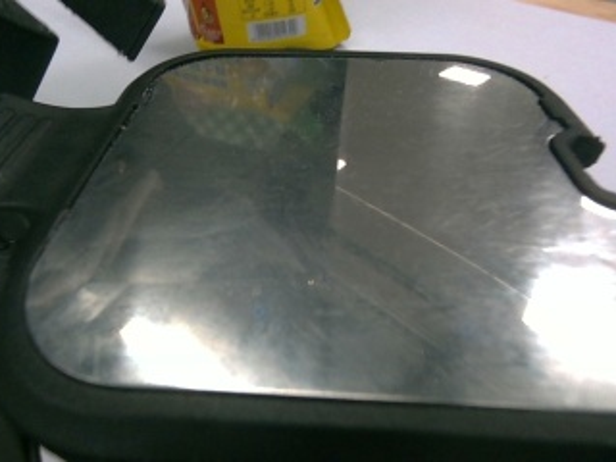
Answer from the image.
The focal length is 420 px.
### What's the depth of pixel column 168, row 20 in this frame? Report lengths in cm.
~30.1cm

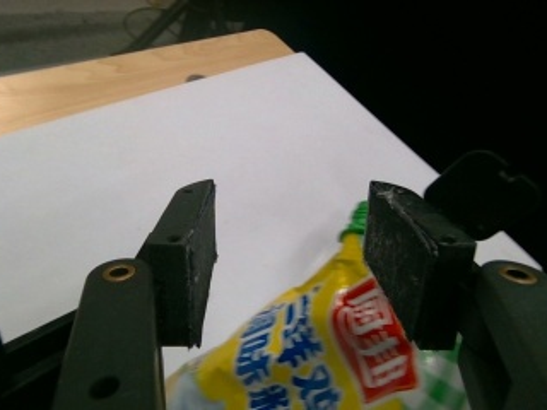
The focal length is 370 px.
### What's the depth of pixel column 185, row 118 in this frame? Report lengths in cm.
~41.0cm

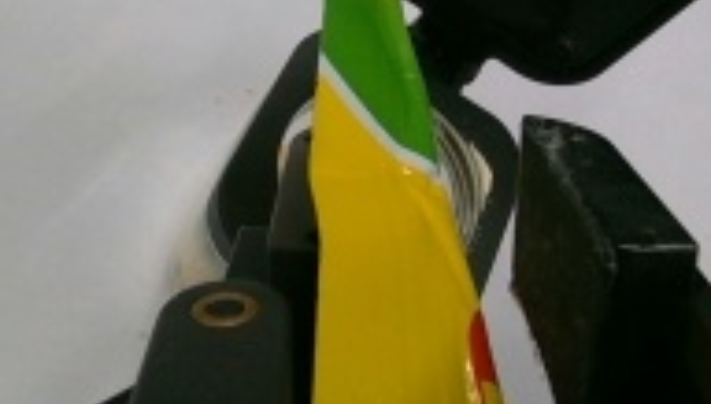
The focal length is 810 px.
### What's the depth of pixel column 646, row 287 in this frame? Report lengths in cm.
~7.9cm

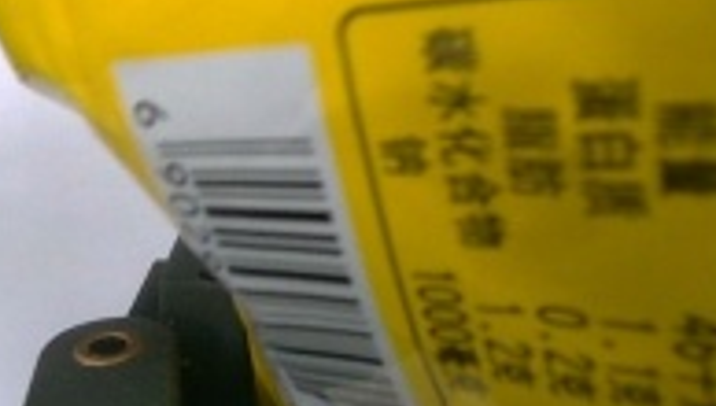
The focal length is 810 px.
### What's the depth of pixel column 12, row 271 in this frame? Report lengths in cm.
~21.0cm

